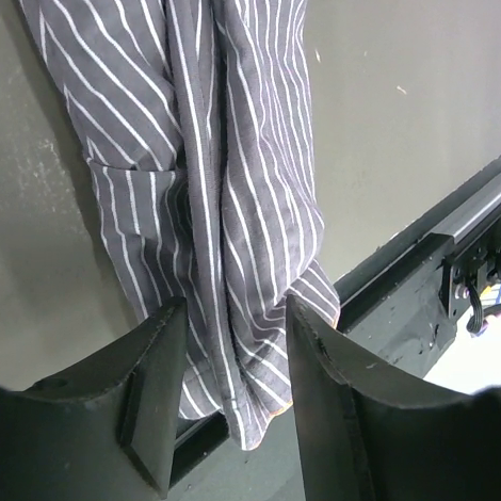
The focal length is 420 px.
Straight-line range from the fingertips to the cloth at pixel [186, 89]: 2.9 inches.
